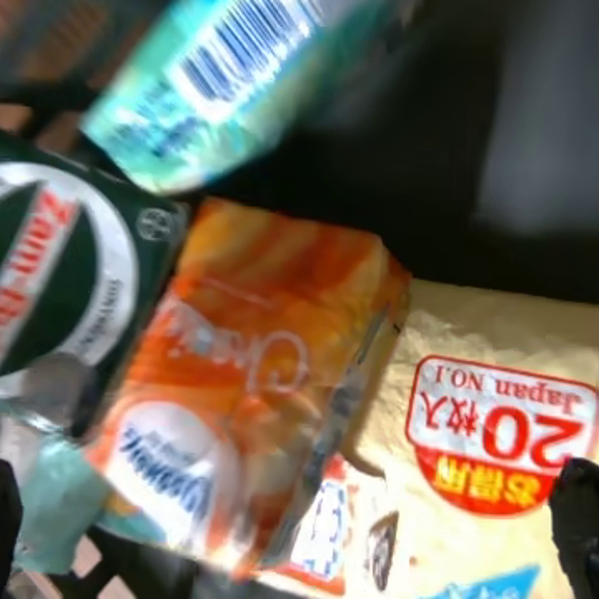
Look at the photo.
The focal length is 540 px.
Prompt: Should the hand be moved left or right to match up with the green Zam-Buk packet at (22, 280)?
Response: That's left.

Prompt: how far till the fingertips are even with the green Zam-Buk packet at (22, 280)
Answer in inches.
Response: Around 2 inches to go.

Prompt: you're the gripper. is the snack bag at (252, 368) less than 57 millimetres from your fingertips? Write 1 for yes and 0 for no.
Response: 1

